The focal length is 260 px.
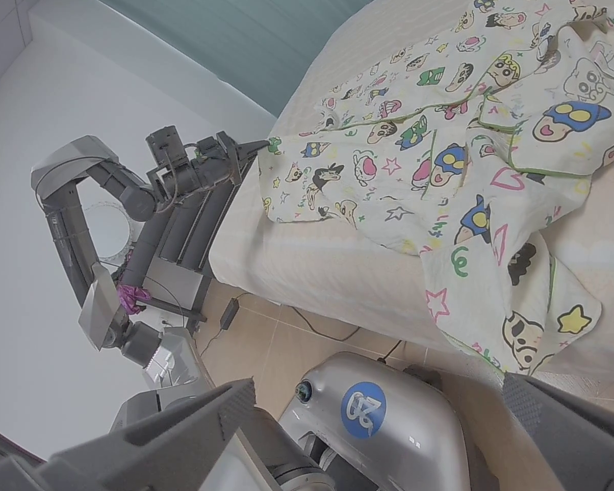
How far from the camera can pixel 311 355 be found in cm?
94.2

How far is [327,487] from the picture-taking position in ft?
0.841

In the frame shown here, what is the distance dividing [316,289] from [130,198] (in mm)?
348

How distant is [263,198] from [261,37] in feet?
6.301

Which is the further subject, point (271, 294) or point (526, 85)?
point (271, 294)

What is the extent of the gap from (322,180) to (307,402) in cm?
43.0

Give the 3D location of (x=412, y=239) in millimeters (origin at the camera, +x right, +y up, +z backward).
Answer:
(90, 5, -214)

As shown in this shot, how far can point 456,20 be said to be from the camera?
0.347 metres

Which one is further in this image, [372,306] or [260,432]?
[260,432]

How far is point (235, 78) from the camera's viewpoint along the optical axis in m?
2.220

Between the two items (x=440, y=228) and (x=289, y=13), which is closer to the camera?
(x=440, y=228)

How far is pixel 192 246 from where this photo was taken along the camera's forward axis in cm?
225.8

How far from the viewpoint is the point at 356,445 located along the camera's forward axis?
0.366 metres

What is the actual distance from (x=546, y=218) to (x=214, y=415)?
7.48 inches

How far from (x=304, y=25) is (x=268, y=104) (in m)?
0.973

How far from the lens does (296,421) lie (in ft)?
1.676

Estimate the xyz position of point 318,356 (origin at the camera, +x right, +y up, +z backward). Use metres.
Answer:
(0.030, -0.396, -0.908)

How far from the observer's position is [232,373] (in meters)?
1.431

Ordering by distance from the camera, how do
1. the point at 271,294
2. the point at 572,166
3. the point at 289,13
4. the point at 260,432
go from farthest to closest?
the point at 289,13 → the point at 271,294 → the point at 260,432 → the point at 572,166

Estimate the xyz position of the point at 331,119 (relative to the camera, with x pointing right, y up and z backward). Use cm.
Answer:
(4.3, 26.0, -51.4)

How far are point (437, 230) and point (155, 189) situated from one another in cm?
44.3

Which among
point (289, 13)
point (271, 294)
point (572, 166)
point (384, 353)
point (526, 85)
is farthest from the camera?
point (289, 13)

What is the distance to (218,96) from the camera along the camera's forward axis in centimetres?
224.4
